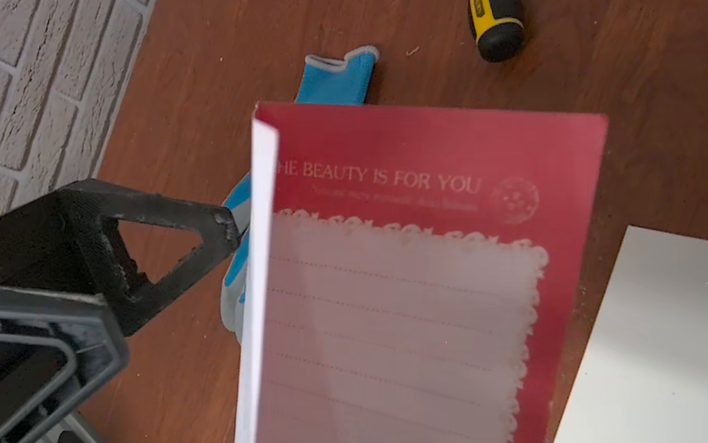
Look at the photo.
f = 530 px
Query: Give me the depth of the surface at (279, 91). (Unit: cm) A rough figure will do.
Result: Approximately 48 cm.
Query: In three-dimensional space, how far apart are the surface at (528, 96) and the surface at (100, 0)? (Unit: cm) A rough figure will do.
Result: Approximately 58 cm.
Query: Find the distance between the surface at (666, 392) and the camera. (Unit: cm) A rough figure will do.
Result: Approximately 28 cm.
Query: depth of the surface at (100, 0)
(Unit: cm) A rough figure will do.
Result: Approximately 67 cm.
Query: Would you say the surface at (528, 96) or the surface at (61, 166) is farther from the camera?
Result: The surface at (61, 166).
